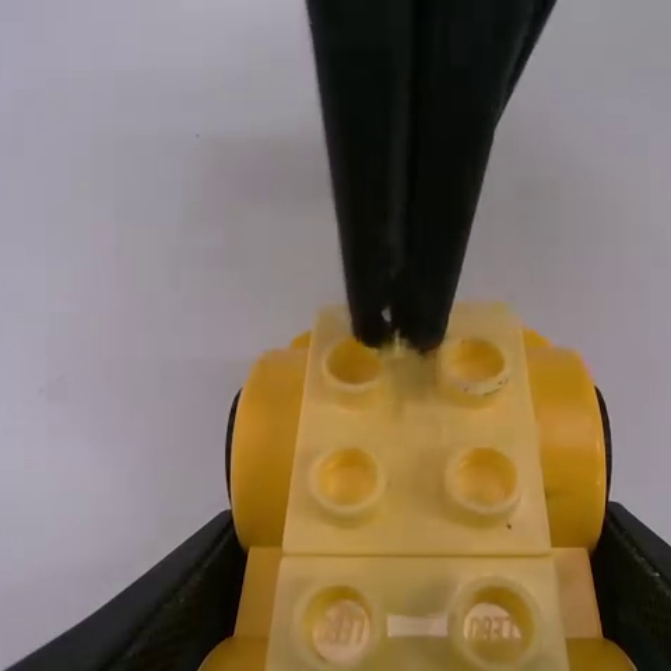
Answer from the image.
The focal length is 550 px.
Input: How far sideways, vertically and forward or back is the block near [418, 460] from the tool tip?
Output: 0.0 cm left / 3.3 cm up / 2.0 cm back
